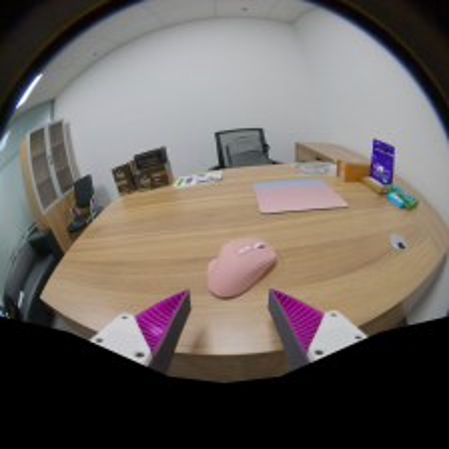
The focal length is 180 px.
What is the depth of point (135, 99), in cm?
139.7
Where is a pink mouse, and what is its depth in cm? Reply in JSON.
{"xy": [241, 267], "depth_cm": 24.4}
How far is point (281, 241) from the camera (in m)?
0.327
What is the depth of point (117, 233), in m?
0.442
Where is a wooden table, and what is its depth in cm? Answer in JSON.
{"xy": [141, 241], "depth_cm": 39.1}
